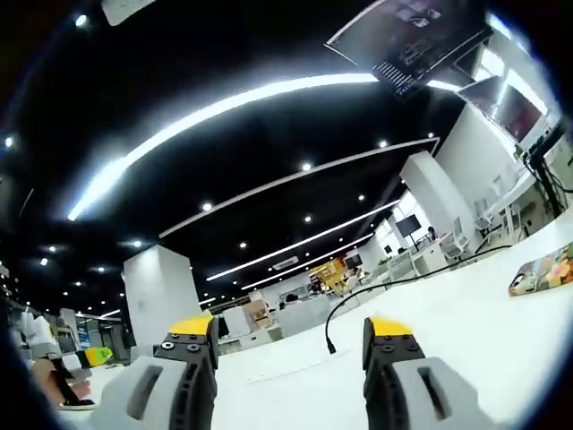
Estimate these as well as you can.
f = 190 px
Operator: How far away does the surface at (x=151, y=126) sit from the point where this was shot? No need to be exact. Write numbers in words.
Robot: one hundred forty-four centimetres
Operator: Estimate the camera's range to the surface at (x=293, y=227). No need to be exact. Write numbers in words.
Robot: four hundred seventy-eight centimetres
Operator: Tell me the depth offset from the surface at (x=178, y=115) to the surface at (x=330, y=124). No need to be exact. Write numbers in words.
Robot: eighty-nine centimetres
